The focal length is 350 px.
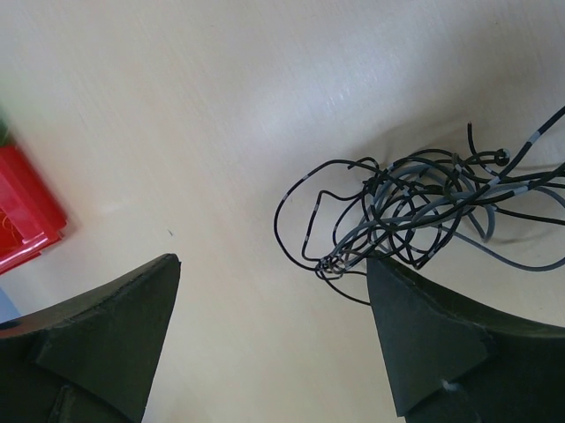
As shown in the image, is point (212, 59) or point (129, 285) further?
point (212, 59)

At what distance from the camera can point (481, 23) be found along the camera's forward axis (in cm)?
12.3

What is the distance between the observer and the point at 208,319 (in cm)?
31.5

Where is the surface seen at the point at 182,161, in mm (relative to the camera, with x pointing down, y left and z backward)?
(-36, 69, -237)

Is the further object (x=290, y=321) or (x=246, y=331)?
(x=246, y=331)

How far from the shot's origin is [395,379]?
0.371ft

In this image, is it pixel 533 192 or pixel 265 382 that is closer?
pixel 533 192

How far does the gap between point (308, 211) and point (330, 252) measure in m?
0.03

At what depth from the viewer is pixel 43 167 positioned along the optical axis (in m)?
0.35

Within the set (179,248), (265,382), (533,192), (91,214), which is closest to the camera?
(533,192)

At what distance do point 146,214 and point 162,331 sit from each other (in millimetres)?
182

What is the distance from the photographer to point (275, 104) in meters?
0.18

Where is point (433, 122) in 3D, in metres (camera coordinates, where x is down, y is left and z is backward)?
(-0.039, -0.063, -0.145)

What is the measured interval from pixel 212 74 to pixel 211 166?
0.188ft

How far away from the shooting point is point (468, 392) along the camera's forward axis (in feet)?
0.22

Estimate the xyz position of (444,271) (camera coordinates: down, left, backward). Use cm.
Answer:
(2.9, -8.0, -17.4)

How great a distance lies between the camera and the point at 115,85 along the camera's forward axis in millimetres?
238

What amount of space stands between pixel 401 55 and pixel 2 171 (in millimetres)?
377

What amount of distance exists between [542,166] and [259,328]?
219mm

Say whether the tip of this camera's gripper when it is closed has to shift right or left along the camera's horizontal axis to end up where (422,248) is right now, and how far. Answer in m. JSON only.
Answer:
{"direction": "right", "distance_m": 0.074}

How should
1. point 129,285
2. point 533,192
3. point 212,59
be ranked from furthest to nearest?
1. point 212,59
2. point 533,192
3. point 129,285

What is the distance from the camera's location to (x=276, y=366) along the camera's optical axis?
29.3 cm

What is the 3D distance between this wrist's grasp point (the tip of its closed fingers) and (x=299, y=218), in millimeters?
61

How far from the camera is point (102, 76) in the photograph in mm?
240

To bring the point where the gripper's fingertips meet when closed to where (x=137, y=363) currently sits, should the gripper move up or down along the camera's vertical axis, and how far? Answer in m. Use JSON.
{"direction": "down", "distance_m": 0.027}

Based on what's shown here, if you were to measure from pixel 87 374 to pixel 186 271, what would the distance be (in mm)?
222

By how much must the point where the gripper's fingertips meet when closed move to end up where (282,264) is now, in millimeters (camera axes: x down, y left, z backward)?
(15, -4, -83)
